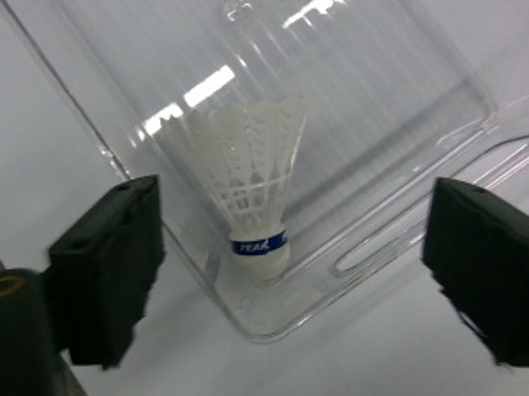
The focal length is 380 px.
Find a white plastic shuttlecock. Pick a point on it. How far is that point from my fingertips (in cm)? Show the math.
Where the fingertips would meet: at (291, 213), depth ~ 11.4 cm
White plastic shuttlecock: at (237, 139), depth ~ 16.1 cm
Ahead = object depth - fingertip depth = 16.1 - 11.4 = 4.7 cm
Right of the fingertips ~ -1.9 cm
Down from the fingertips ~ -2.8 cm
Distance = sqrt(ahead**2 + right**2 + down**2) = sqrt(4.7**2 + (-1.9)**2 + (-2.8)**2) = 5.8 cm
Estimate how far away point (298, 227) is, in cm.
19.2
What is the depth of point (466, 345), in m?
0.187
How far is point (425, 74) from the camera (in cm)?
19.4
